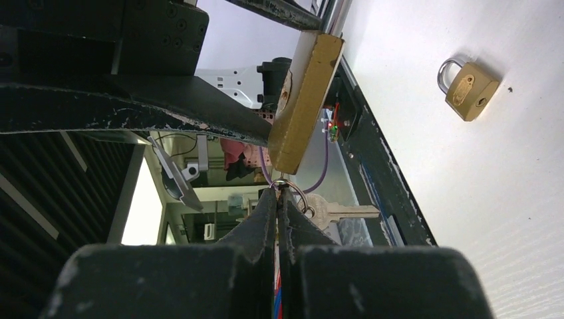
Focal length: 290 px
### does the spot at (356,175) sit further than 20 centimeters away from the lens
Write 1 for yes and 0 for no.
1

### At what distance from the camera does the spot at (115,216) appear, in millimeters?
4109 millimeters.

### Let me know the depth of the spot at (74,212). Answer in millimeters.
3263 millimeters.

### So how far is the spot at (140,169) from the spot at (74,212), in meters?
1.326 meters.

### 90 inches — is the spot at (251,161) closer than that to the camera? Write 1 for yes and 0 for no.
1

